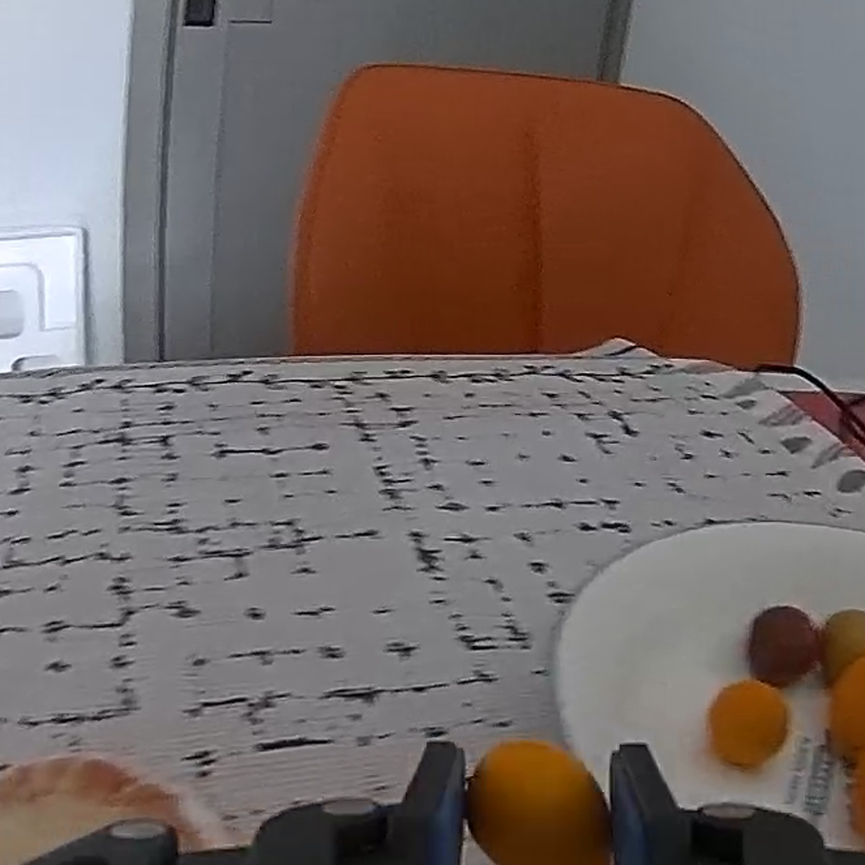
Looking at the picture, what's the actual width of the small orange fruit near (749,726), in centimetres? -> Roughly 2.4 cm
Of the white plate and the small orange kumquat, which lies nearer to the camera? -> The small orange kumquat
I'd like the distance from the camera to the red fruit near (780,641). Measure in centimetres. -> Roughly 30.5 cm
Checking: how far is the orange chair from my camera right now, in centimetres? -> Roughly 81.8 cm
